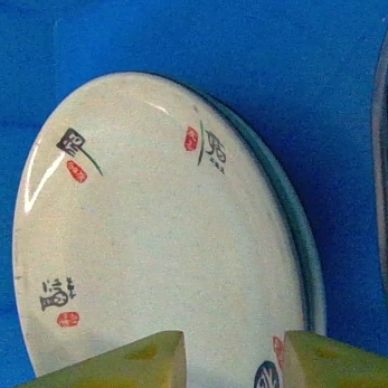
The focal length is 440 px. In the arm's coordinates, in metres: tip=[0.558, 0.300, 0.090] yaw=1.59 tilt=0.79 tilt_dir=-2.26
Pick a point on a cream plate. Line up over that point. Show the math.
Cream plate: at (147, 243)
Going straight down, the gripper lands at: (309, 318)
Offset right in the image ≈ -0.073 m
Offset up in the image ≈ 0.016 m
Image right, in the arm's axes = (cos(yaw), sin(yaw)) = (cos(1.59), sin(1.59)) = (-0.019, 1.000)
Image up, in the arm's axes = (-sin(yaw), cos(yaw)) = (-1.000, -0.019)
Move = offset right * image right + offset up * image up = -0.073 * (-0.019, 1.000) + 0.016 * (-1.000, -0.019) = (-0.015, -0.073) m
Goal = tip + move = (0.558, 0.300) + (-0.015, -0.073) = (0.543, 0.227) m
Distance to move = sqrt((-0.015)^2 + (-0.073)^2) = 0.075 m
Already lined up (within 0.02 m)? 0.075 >= 0.02, so no
